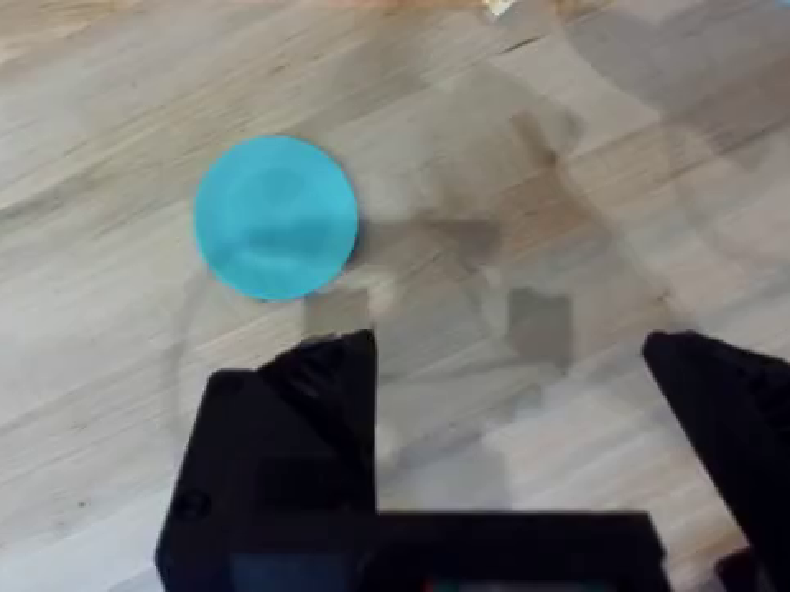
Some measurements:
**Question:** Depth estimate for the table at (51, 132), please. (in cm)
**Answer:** Roughly 42.1 cm from the viewpoint.

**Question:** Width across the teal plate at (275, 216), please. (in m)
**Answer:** I'd put it at 0.115 m.

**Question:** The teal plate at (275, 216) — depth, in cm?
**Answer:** 42.3 cm or so.

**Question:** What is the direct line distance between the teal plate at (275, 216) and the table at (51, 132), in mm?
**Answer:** The distance is about 167 mm.

